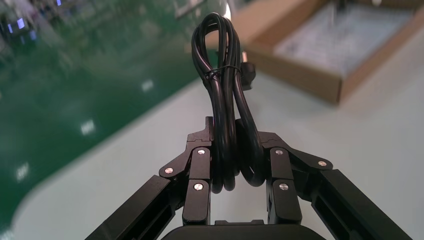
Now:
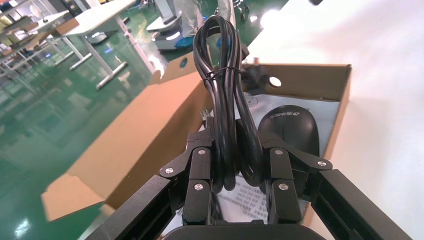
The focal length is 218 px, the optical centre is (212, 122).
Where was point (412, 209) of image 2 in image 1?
out of view
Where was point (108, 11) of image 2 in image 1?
out of view
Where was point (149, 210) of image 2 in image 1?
on the gripper
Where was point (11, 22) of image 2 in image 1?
out of view
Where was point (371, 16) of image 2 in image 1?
out of view
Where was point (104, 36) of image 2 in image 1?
out of view
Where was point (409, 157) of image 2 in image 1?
out of view
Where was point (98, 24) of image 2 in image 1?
out of view
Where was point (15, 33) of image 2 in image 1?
out of view
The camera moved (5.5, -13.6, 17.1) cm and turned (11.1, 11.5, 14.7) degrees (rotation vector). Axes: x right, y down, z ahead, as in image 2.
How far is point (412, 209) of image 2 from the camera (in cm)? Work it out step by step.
In image 1: out of view, so can't triangulate
Depth by eye ~ 16.6 cm
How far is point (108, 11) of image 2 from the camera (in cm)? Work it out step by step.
In image 1: out of view, so can't triangulate
Depth by eye ~ 163.9 cm
